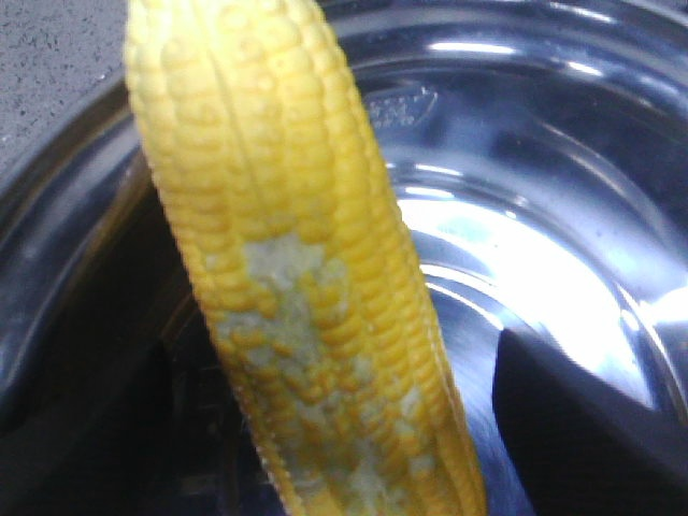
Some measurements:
What's the range from the camera to the surface at x=189, y=95? Report lengths in metres. Number only.
0.083
What's the range from the camera to the surface at x=298, y=227? Report lengths in metres. Number only.
0.087
What's the range from the camera to the surface at x=42, y=380? Report lengths in metres. Number only.
0.110
What's the range from the camera to the surface at x=410, y=455? Report lengths in metres. Number only.
0.099
